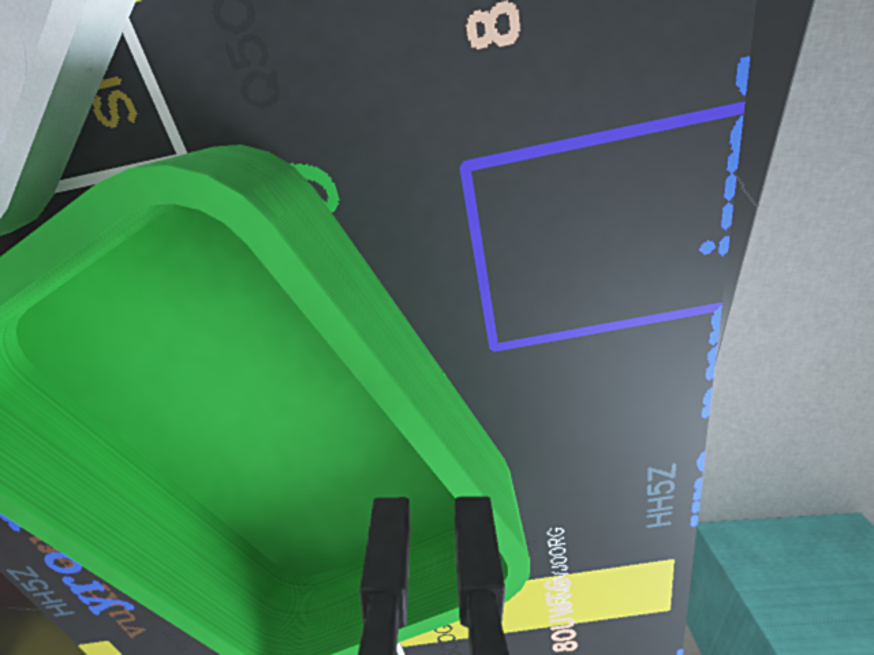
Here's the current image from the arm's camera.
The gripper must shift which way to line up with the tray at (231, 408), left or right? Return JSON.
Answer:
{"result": "left"}
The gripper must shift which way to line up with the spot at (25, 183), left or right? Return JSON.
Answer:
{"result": "left"}
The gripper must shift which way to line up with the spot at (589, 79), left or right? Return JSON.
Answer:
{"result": "right"}
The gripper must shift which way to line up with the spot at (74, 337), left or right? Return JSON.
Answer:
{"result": "left"}
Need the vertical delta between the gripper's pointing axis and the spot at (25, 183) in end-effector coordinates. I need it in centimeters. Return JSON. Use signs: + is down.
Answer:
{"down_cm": -7.4}
